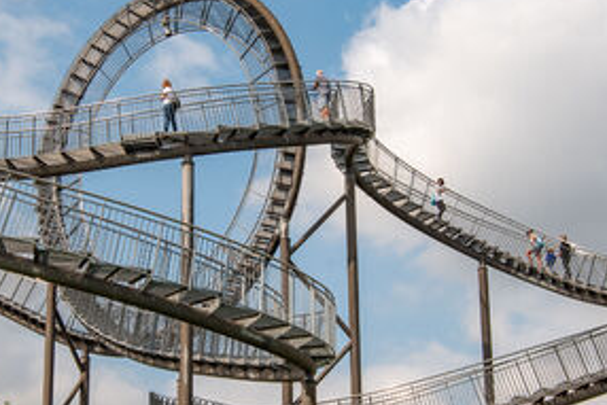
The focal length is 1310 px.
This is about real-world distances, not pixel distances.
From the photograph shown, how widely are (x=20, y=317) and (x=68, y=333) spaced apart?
208 centimetres

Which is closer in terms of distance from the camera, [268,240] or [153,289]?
[153,289]

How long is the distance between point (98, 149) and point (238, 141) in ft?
10.5

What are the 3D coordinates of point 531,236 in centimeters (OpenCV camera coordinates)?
(602, 90, 3534)

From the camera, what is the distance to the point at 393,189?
3248 cm

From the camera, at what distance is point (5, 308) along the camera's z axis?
3510cm

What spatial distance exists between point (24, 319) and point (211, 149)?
10.4 meters

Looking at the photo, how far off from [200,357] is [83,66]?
8.97 meters

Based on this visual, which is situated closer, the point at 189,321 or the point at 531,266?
the point at 189,321

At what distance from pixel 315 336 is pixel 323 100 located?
729 cm

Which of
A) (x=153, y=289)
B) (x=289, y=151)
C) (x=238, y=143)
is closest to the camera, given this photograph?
(x=153, y=289)

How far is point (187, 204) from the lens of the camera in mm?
25837

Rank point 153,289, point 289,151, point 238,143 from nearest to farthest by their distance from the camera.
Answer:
point 153,289 < point 238,143 < point 289,151

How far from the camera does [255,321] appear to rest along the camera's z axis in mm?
23164

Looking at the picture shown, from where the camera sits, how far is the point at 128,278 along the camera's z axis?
22.0 meters

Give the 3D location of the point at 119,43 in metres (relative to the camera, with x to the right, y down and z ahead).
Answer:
(-4.93, -4.28, 34.87)

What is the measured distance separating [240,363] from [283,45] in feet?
25.4

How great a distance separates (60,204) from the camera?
2132 cm

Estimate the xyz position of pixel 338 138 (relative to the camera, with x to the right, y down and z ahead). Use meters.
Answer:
(0.77, -1.42, 29.28)

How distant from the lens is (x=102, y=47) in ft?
115

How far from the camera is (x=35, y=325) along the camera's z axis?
35.2m

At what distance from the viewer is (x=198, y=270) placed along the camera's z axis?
23.0m
